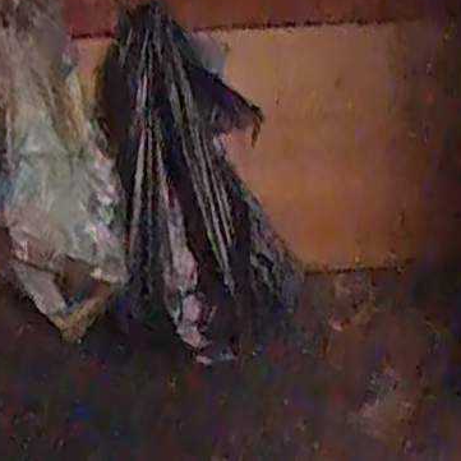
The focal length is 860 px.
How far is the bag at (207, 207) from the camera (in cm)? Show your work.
Endpoints: (148, 1), (234, 359)
True size ≈ 27.7 cm
Apparent size = √((234 - 148)² + (359 - 1)²) = 368 px
Depth = focal length · true size / apparent size = 860 · 27.7 / 368 = 64.7 cm
